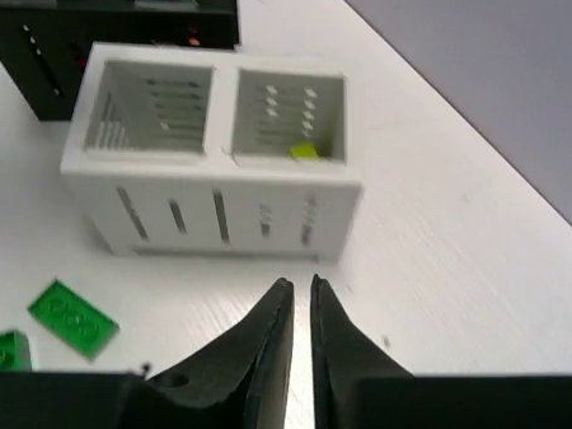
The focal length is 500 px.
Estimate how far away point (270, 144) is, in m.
0.43
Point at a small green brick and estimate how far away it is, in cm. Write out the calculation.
Pixel: (59, 309)
Edge pixels: (60, 336), (86, 302)
Span in the image = √((86 - 60)² + (336 - 302)²) = 43 px
Real span ≈ 3.1 cm
Distance from the camera = focal length × real span / span in the image = 500 × 3.1 / 43 = 36.0 cm
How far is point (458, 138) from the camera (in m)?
0.51
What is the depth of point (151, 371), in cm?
37.9
